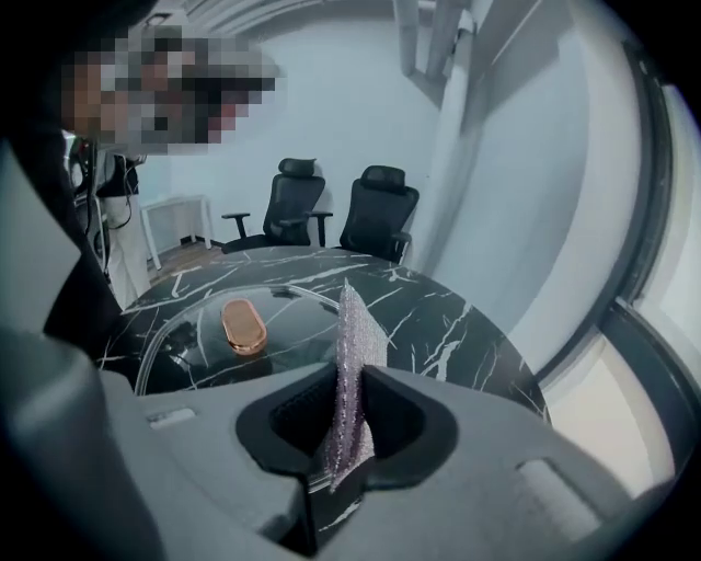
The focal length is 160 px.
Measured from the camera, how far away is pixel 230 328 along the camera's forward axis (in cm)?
13.1

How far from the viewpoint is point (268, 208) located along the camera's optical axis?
52.69 inches

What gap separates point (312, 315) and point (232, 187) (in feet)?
7.23

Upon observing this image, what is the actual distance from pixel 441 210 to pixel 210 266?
3.424ft

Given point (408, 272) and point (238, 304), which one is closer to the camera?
point (238, 304)

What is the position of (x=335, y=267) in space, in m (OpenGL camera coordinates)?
(-0.045, 0.038, -0.443)

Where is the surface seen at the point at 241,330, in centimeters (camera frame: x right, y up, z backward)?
(-10.2, -4.5, -13.2)

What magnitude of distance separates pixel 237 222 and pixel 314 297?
127.7 cm

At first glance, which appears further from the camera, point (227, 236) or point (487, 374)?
point (227, 236)

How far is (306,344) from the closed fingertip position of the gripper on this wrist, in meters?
0.13

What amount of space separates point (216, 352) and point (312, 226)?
1347mm

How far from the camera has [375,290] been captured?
1.226 ft

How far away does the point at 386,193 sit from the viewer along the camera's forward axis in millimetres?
1119

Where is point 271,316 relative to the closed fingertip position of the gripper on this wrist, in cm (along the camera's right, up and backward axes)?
(-12.3, -0.2, -14.0)

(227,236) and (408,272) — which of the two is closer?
(408,272)

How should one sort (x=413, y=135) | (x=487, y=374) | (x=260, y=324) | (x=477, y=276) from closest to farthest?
(x=260, y=324) → (x=487, y=374) → (x=477, y=276) → (x=413, y=135)

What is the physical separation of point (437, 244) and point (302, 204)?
42.85 inches

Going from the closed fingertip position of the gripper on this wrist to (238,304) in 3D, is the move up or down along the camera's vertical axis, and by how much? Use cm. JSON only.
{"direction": "up", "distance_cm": 2.9}

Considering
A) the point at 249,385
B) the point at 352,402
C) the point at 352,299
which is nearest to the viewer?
the point at 249,385

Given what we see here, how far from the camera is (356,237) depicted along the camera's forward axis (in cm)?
128.5

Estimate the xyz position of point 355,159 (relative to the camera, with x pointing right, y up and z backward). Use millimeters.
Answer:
(25, 974, -1135)

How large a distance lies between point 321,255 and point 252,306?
349 millimetres

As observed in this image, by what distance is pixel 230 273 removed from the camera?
1.057 feet

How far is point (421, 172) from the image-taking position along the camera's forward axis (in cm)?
104.7

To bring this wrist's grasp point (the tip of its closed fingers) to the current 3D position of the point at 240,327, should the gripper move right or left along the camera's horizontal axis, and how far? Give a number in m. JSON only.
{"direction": "left", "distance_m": 0.098}

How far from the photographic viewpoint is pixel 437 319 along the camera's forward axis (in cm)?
31.9

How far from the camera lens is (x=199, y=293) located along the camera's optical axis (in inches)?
9.71
